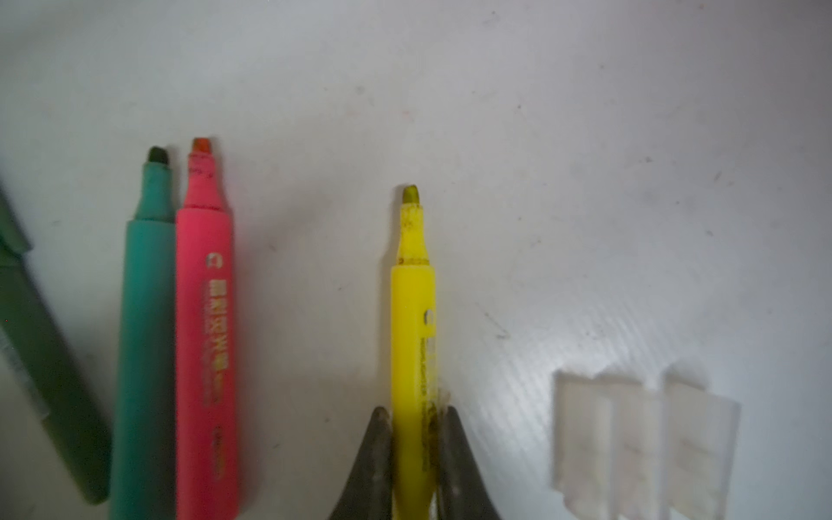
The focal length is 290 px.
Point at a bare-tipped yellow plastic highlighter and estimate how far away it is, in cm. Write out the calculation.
Position in the image: (411, 277)
Edge pixels: (391, 353), (435, 352)
Apparent span = √((435 − 391)² + (353 − 352)²) = 44 px
Physical span ≈ 1.3 cm
Distance from the camera = focal length × physical span / apparent span = 290 × 1.3 / 44 = 8.6 cm
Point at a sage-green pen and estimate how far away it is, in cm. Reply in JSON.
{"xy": [143, 481], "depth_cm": 8.8}
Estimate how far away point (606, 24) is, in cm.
10.9
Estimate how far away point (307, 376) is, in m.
0.099
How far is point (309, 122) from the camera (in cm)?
10.6
